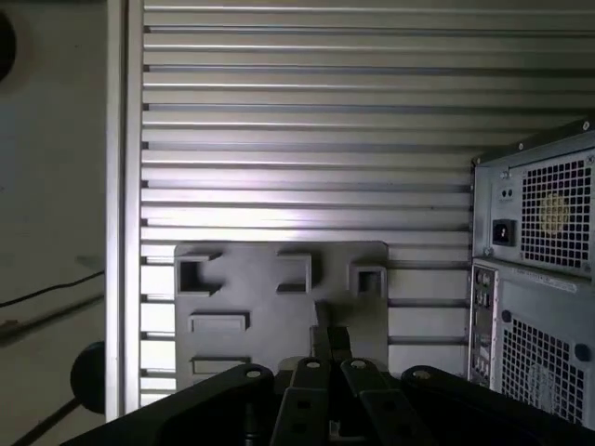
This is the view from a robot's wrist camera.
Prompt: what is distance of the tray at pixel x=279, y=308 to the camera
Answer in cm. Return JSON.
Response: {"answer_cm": 37.3}

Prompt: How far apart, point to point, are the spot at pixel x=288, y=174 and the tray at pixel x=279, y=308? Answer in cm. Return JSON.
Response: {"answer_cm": 13.6}

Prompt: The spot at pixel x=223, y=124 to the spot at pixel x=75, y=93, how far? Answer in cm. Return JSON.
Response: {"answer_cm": 109.4}

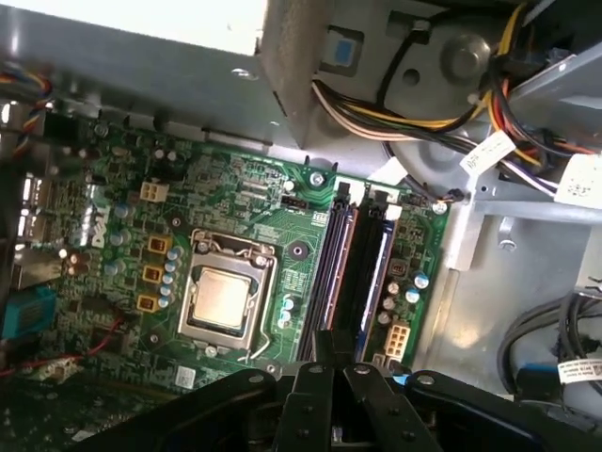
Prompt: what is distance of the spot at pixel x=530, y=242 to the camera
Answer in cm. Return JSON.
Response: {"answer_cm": 22.8}

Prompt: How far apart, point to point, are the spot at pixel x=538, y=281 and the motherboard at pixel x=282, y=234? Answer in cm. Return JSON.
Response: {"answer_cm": 16.2}

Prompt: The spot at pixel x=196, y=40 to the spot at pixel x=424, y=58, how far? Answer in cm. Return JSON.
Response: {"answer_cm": 18.1}

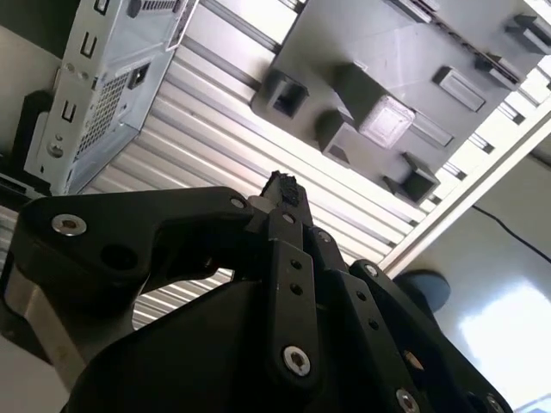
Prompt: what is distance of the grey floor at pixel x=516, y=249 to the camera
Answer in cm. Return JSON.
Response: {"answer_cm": 151.9}

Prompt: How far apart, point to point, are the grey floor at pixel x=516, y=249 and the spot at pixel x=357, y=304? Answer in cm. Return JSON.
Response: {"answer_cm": 179.7}

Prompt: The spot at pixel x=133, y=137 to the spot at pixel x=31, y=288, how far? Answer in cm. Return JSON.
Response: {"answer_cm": 30.2}

